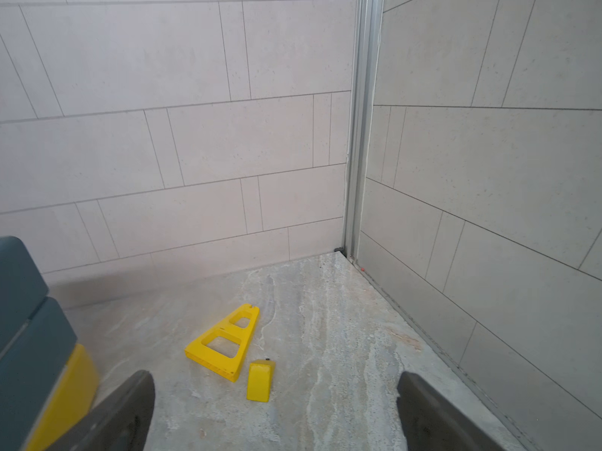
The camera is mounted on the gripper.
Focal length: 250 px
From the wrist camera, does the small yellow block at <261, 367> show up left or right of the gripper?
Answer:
The small yellow block at <261, 367> lies to the gripper's left.
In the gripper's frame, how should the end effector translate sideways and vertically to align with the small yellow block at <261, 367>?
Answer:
Aligning the claw with the small yellow block at <261, 367> in the gripper's frame takes 21 mm to the left and 210 mm down.
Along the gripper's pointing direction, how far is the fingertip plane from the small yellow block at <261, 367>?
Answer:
Along the tool axis, the small yellow block at <261, 367> sits beyond the tool tip by 168 mm.
